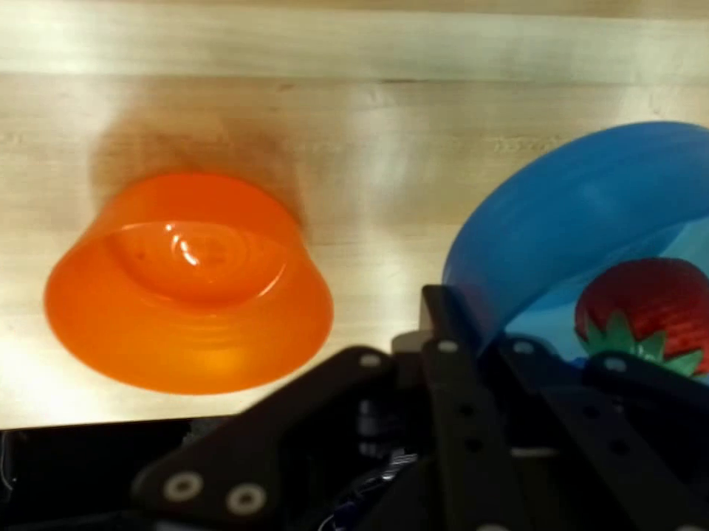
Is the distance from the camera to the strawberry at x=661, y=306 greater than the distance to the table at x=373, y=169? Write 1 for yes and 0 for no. 0
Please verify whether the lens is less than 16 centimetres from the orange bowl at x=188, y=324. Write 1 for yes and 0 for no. 0
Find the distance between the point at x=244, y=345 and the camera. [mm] Around 293 millimetres.
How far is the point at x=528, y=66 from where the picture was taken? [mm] The depth is 221 millimetres.
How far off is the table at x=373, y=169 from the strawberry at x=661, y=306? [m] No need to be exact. It comes to 0.13 metres.
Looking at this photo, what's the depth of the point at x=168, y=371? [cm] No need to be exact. The depth is 28 centimetres.
